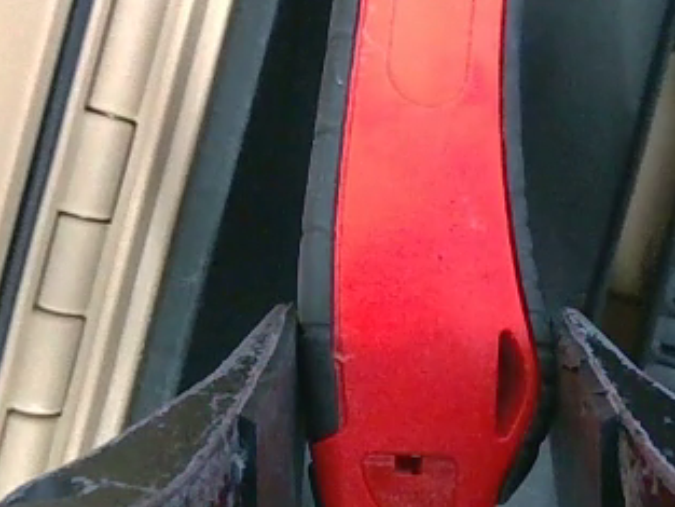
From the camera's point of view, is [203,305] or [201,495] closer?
[201,495]

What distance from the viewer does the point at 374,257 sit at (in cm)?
13.1

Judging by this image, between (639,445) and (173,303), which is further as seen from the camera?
(173,303)

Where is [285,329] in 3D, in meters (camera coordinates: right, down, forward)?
(-0.008, 0.012, 0.133)

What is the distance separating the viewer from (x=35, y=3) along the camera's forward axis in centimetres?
15.9

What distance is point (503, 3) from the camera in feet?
0.442

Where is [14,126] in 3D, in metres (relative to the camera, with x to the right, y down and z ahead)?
(-0.058, -0.023, 0.161)

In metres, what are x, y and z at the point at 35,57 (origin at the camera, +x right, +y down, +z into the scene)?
(-0.054, -0.036, 0.159)

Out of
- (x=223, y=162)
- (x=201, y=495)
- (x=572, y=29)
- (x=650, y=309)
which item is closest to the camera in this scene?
(x=201, y=495)

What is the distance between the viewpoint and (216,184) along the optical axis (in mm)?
163

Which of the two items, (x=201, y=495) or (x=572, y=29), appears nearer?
(x=201, y=495)

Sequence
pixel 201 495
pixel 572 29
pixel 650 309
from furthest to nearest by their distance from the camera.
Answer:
pixel 572 29
pixel 650 309
pixel 201 495

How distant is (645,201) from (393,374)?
0.067 meters

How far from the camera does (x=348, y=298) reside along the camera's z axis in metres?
0.131

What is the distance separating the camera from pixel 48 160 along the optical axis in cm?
16.3

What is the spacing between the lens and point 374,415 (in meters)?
0.129

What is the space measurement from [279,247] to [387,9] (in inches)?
2.47

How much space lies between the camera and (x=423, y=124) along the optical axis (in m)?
0.133

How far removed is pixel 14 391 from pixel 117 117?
5.5cm

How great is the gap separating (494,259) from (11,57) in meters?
0.096

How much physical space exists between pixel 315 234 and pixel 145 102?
2.08 inches

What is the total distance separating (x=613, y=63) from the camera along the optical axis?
180mm

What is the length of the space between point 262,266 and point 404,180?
0.054 meters
